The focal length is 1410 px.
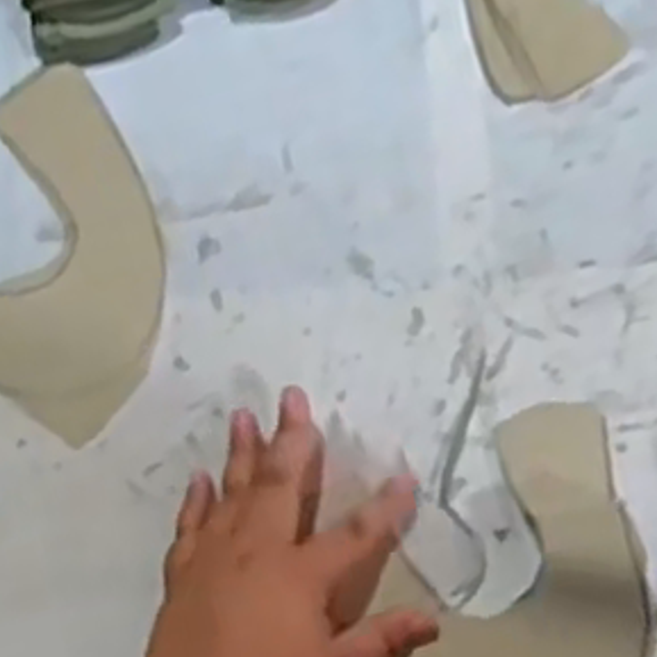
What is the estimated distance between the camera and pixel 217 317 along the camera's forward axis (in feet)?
2.392

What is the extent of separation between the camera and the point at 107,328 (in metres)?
0.732

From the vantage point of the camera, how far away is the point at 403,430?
698mm

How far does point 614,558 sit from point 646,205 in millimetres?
188

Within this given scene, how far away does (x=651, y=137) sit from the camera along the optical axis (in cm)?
74.4

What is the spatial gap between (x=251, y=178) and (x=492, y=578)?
0.248 m

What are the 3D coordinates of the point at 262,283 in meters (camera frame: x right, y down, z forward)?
(-0.033, -0.023, 0.734)

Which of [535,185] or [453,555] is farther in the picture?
[535,185]

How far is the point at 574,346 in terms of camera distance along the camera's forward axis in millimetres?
708

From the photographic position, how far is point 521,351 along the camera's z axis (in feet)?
2.327

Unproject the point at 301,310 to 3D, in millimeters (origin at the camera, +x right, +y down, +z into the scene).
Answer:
(-14, -9, 727)

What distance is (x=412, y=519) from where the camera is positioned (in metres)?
0.679

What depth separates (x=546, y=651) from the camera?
64.8cm

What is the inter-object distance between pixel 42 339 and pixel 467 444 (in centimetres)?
22.3

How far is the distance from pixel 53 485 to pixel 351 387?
156mm

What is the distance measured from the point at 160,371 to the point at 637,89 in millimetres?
292

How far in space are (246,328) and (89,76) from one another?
0.549 ft

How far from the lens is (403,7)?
2.575ft

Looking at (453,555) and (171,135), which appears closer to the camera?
(453,555)

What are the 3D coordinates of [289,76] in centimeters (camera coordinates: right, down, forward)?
(-2.0, -13.4, 77.6)
